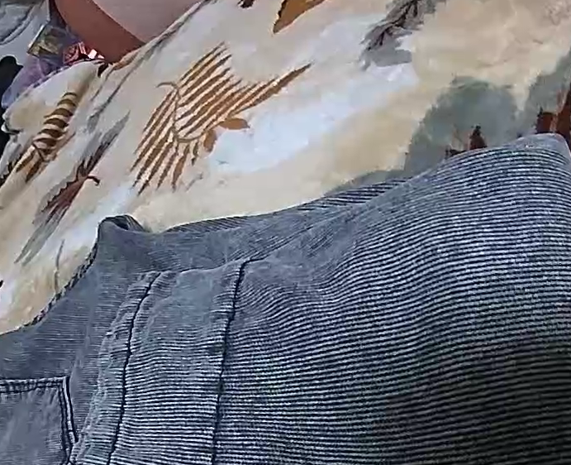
the spot at pixel (264, 364) depth from viewpoint: 14 cm
farther from viewpoint the spot at pixel (383, 412) vs the spot at pixel (89, 233): The spot at pixel (89, 233)
the spot at pixel (519, 435) ↔ the spot at pixel (446, 424) distance: 2 cm
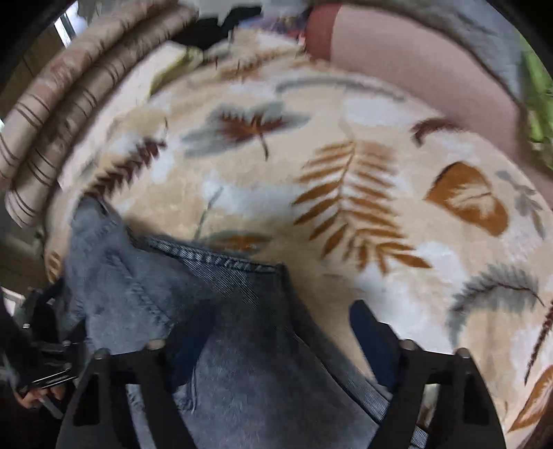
the spot at pixel (357, 70) depth from viewpoint: 32 cm
farther from viewpoint the spot at pixel (209, 248) vs the spot at pixel (204, 361): The spot at pixel (209, 248)
the spot at pixel (204, 361) ↔ the spot at pixel (357, 70) distance: 53 cm
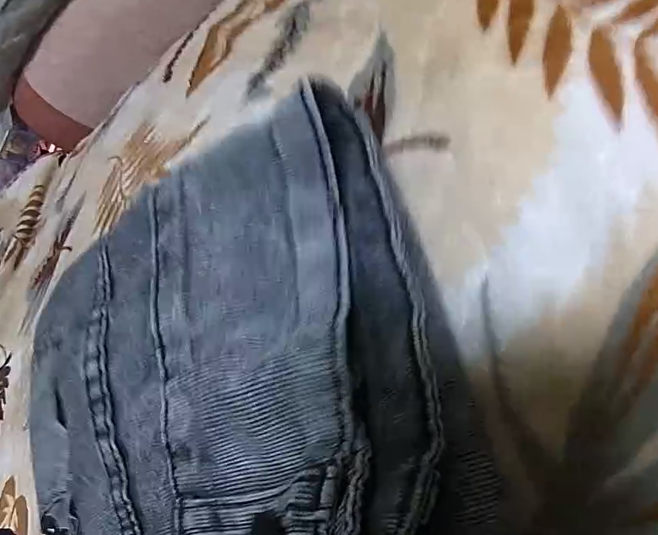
the spot at pixel (226, 507) depth from viewpoint: 12 cm
farther from viewpoint the spot at pixel (208, 117) vs the spot at pixel (237, 294): The spot at pixel (208, 117)
the spot at pixel (440, 214) ↔ the spot at pixel (13, 358) distance: 49 cm
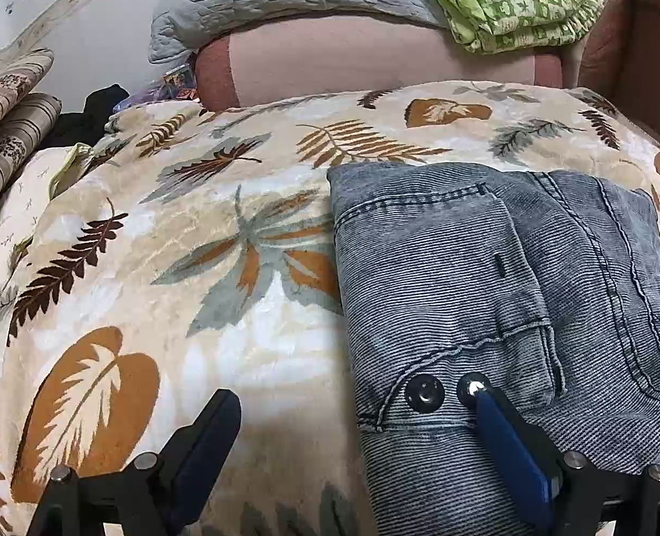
the spot at pixel (266, 402) depth from viewpoint: 15 cm
farther from viewpoint the spot at pixel (232, 359) vs the spot at pixel (509, 457): The spot at pixel (232, 359)
the spot at pixel (509, 457) ↔ the spot at pixel (553, 378) distance: 4 cm
